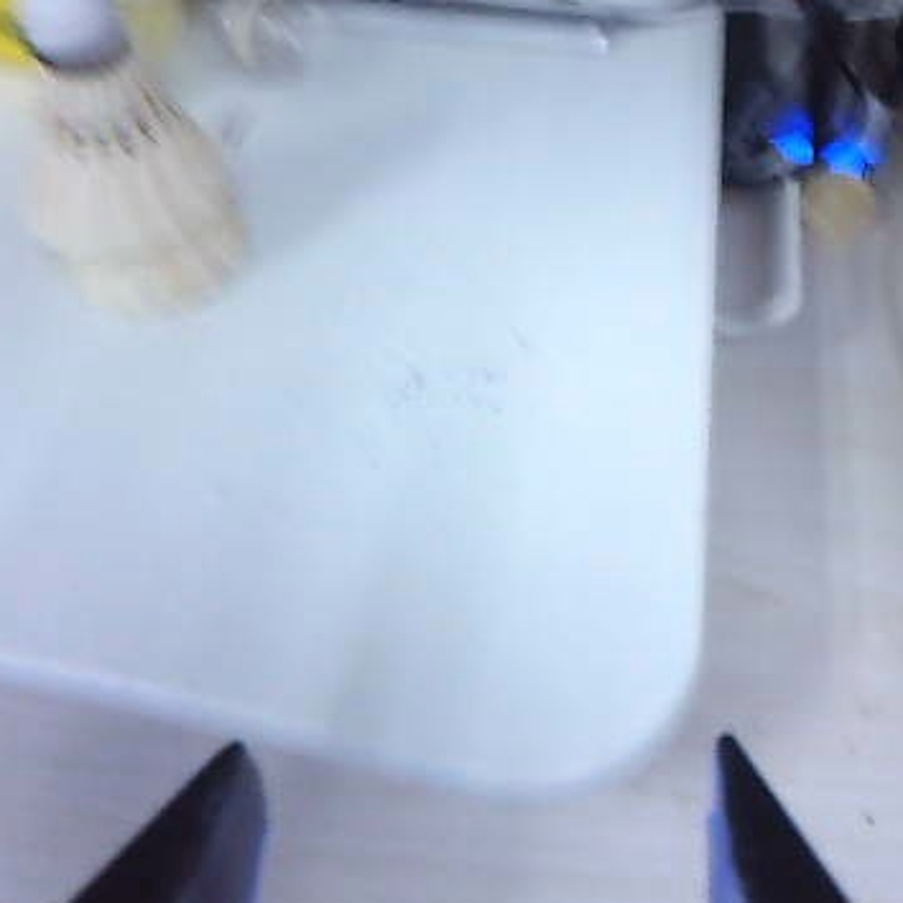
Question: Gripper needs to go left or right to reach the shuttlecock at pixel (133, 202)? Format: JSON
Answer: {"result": "left"}

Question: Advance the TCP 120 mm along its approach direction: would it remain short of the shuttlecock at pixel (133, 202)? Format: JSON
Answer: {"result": true}

